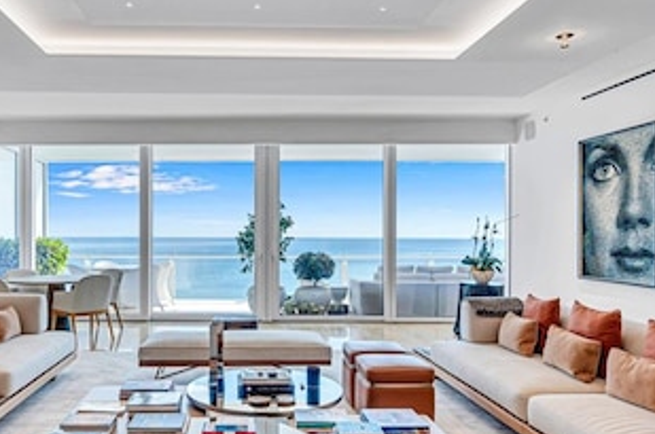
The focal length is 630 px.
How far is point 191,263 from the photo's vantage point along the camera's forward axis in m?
9.40

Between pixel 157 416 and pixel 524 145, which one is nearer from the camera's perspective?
pixel 157 416

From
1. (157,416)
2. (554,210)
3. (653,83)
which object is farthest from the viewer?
(554,210)

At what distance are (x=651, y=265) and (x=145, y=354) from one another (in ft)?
15.2

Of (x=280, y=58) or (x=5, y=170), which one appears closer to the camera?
(x=280, y=58)

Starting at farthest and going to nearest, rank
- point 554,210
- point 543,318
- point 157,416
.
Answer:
point 554,210 → point 543,318 → point 157,416

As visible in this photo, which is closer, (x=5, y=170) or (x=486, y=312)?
(x=486, y=312)

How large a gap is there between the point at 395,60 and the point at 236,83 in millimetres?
1593

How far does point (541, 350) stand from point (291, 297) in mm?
4863

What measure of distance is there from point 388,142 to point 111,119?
12.6ft

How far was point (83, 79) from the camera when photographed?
19.1ft

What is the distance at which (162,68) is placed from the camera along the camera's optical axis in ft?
18.2

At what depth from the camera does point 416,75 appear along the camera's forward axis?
20.3 ft

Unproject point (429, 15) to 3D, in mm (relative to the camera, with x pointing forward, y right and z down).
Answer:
(4984, 739, -1524)

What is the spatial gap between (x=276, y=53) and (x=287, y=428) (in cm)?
351

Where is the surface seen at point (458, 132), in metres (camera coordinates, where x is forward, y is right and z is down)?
(9.06, 1.75, -1.16)

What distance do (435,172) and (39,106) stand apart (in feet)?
18.9

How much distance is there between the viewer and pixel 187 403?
348 cm

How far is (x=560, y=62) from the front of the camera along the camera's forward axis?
576 cm

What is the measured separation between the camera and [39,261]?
29.5 feet

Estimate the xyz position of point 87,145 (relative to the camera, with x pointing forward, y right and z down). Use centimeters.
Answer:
(843, -336, -100)

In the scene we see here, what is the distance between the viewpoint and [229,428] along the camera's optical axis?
284cm

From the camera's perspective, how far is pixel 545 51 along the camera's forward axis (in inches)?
213
